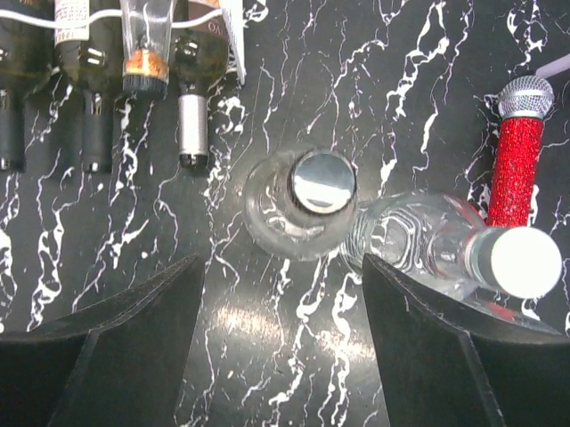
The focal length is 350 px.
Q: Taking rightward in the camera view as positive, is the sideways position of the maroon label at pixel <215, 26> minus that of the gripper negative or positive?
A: Negative.
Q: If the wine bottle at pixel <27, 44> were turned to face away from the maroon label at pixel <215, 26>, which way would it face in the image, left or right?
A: Left.
